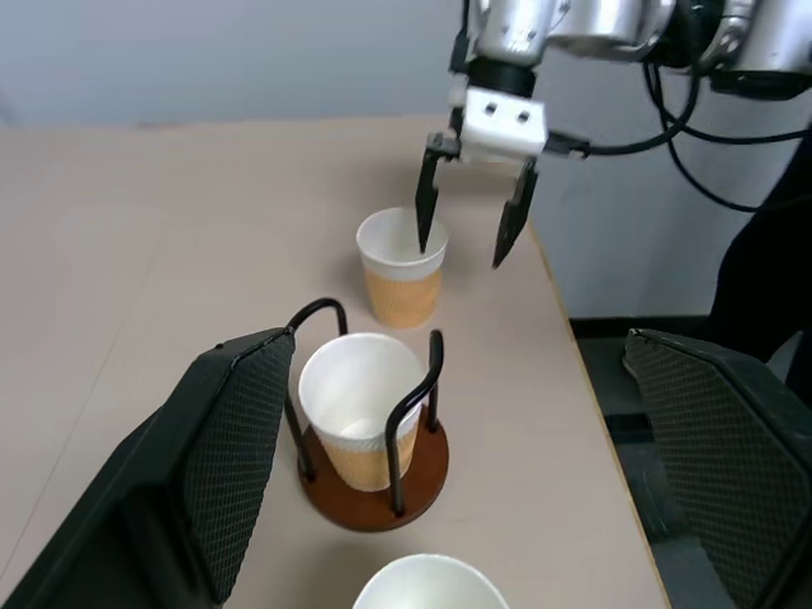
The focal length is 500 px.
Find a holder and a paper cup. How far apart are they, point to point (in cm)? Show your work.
Holder: at (385, 510), depth ~ 32.6 cm
Paper cup: at (404, 275), depth ~ 37.8 cm
Difference in the image plane ~ 15.7 cm
Depth difference = 37.8 - 32.6 = 5.2 cm
Distance = sqrt(difference in the image plane**2 + depth difference**2) = sqrt(15.7**2 + 5.2**2) = 16.5 cm
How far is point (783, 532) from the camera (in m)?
0.062
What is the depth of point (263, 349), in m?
0.087
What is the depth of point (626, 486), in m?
0.343
